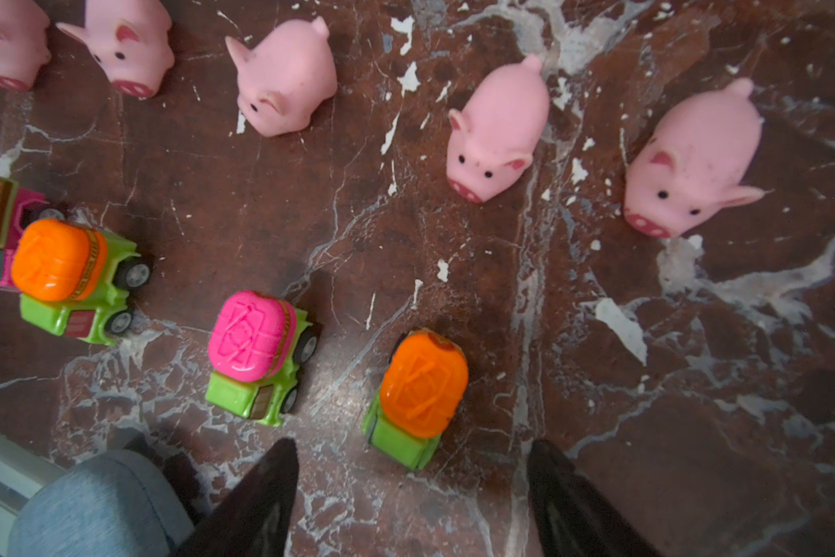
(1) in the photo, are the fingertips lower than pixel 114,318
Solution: Yes.
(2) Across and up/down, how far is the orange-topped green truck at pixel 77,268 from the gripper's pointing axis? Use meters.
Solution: The gripper should go 0.131 meters to the left and 0.027 meters up.
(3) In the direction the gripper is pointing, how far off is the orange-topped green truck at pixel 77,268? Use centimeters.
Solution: Close to 5.7 centimeters.
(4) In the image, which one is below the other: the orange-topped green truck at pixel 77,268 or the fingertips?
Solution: In the image, the fingertips are below the orange-topped green truck at pixel 77,268.
